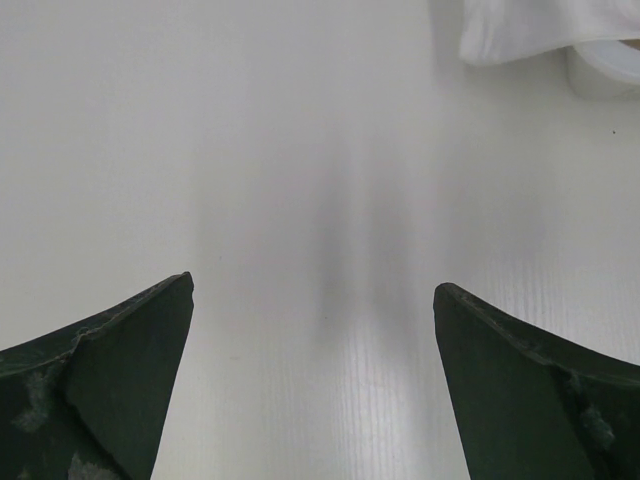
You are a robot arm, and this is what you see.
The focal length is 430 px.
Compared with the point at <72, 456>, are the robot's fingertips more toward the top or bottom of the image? Top
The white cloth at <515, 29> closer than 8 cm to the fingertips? No
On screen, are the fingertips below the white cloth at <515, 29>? Yes
